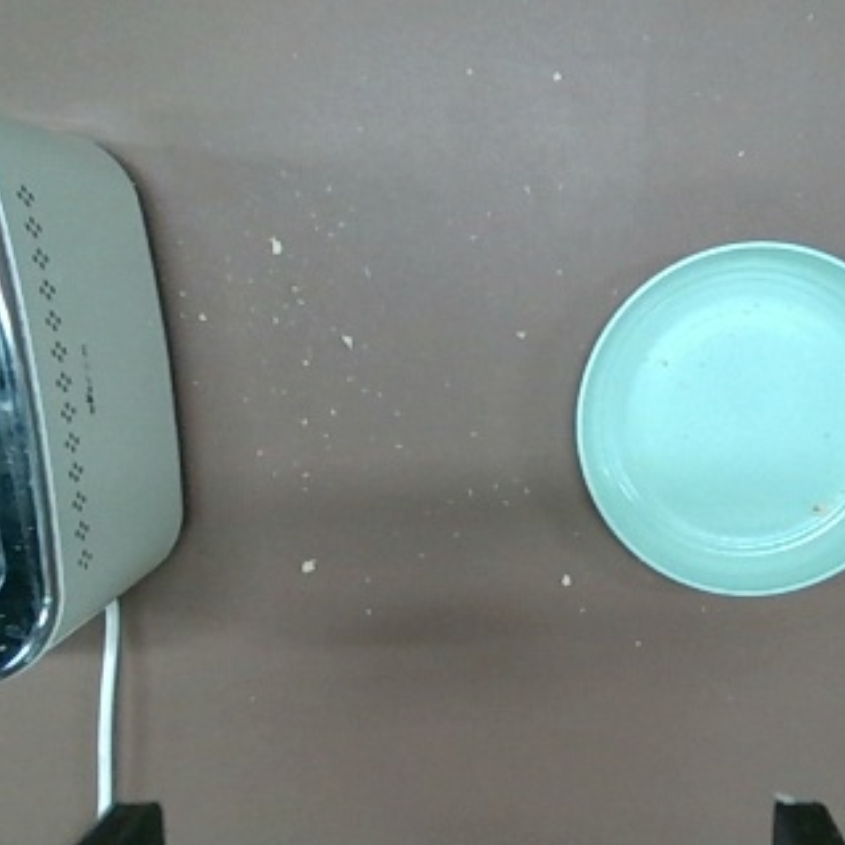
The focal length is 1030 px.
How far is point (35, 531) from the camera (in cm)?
41.8
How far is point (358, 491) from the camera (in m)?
0.597
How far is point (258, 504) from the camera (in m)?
0.597
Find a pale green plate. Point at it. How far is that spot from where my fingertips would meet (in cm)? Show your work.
Where the fingertips would meet: pixel (474, 823), depth ≈ 16.4 cm
Pale green plate: pixel (756, 417), depth ≈ 58.6 cm
Forward = object depth - fingertip depth = 58.6 - 16.4 = 42.2 cm
Right of the fingertips ≈ 13.5 cm
Down from the fingertips ≈ -7.2 cm
Total distance = sqrt(forward^2 + right^2 + down^2) = sqrt(42.2^2 + 13.5^2 + (-7.2)^2) = 44.9 cm
